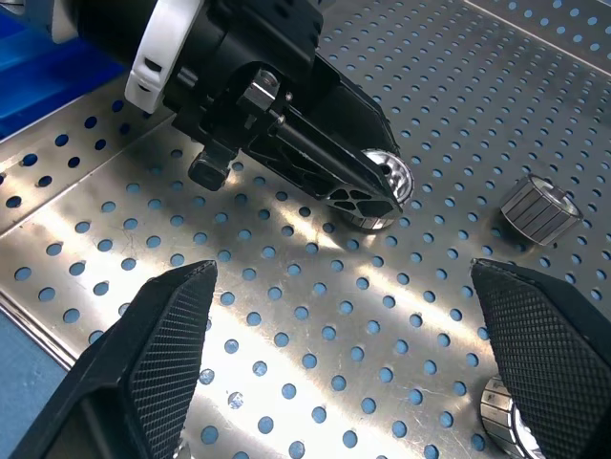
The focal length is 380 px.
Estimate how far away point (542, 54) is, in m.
0.338
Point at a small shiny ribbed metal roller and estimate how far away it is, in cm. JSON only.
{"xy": [539, 209], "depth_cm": 19.7}
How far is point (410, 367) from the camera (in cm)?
17.3
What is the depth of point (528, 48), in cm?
33.9
